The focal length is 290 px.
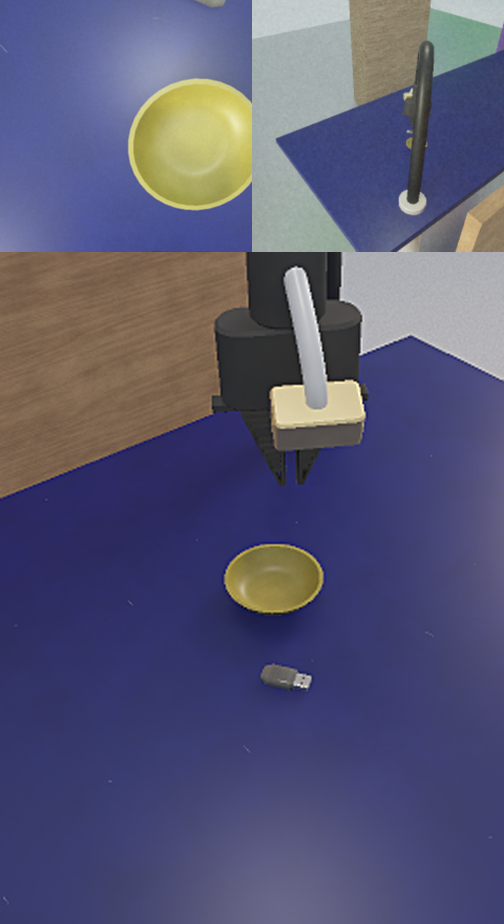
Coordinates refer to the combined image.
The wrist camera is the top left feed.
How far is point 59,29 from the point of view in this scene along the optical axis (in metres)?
0.193

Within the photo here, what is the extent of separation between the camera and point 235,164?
19.0cm

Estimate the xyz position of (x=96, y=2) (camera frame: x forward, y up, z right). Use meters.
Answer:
(0.187, 0.076, -0.017)

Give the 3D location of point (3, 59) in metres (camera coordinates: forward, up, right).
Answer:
(0.200, 0.043, -0.079)

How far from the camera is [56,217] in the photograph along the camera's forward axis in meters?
0.222

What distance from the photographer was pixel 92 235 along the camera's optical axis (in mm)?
222

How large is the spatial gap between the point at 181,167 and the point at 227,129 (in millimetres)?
40

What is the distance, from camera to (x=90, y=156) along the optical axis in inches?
8.22

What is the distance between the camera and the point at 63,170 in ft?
0.699

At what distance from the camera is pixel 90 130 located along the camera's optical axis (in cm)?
20.5

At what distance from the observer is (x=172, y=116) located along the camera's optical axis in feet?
0.633

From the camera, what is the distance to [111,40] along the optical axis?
0.191m

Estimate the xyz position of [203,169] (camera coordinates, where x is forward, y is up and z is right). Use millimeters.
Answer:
(198, -30, 54)
